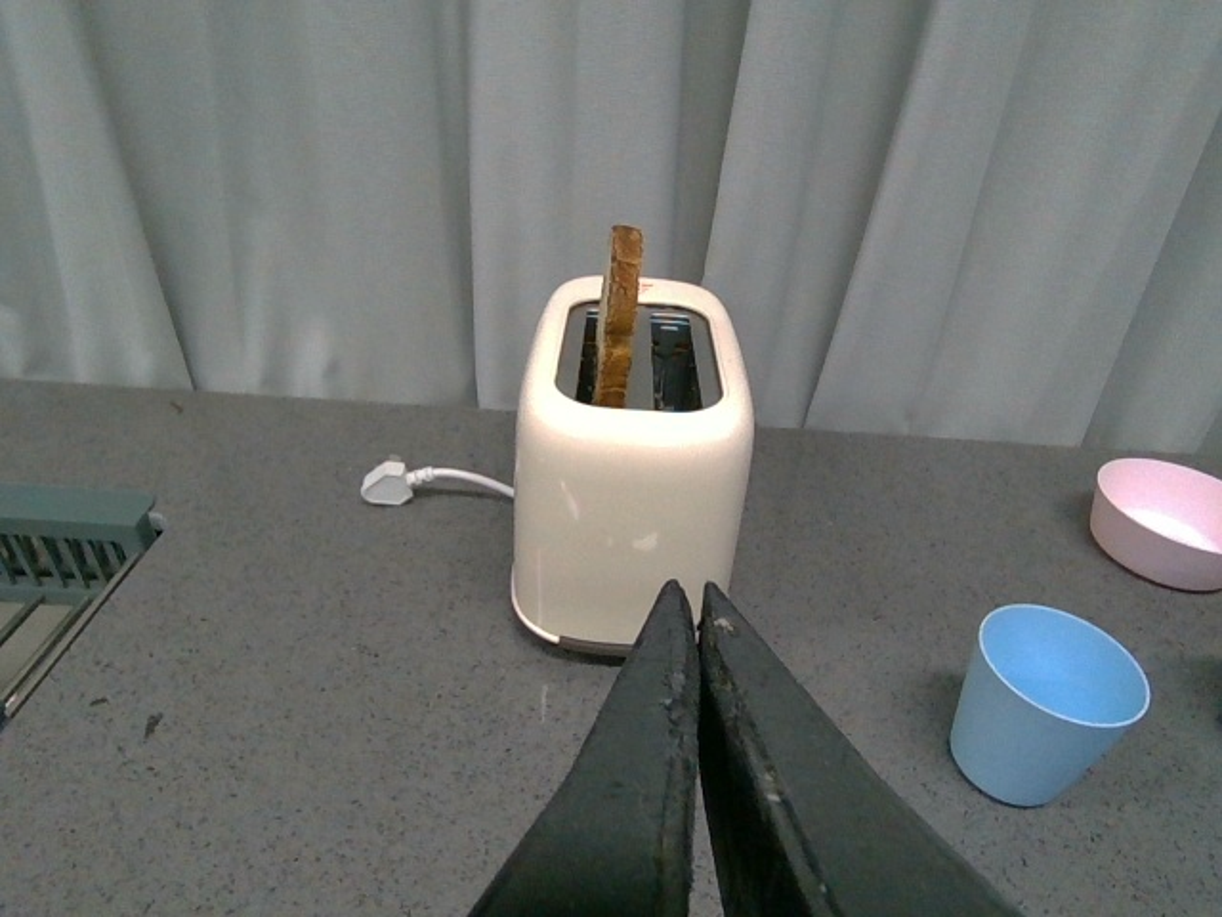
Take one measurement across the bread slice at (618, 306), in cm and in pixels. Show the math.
True size ~ 9.3 cm
Edges: (607, 405), (627, 226)
Size in the image = sqrt((627 - 607)**2 + (405 - 226)**2) = 180 px
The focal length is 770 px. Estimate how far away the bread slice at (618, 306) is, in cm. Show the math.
Distance = focal length * true size / size in the image = 770 * 9.3 / 180 = 39.8 cm
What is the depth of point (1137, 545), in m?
0.549
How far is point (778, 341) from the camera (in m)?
0.659
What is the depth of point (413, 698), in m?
0.430
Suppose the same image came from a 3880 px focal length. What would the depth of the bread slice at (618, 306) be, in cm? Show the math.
Distance = focal length * true size / size in the image = 3880 * 9.3 / 180 = 200.5 cm
